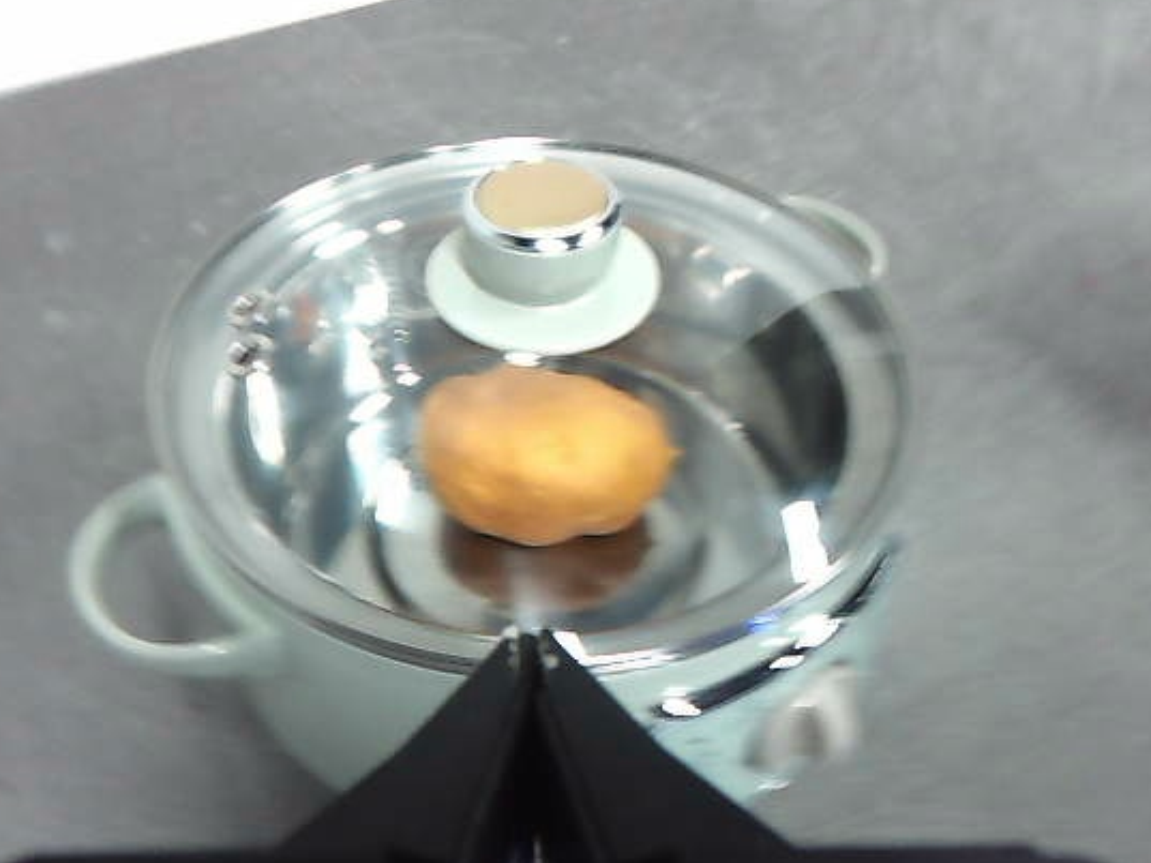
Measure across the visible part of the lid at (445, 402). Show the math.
Actual size ~ 24.1 cm
Endpoints: (151, 402), (905, 402)
Size in the image = 905 - 151 = 754 px
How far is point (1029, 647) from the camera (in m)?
0.402
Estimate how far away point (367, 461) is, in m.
0.402
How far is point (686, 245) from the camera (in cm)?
38.9
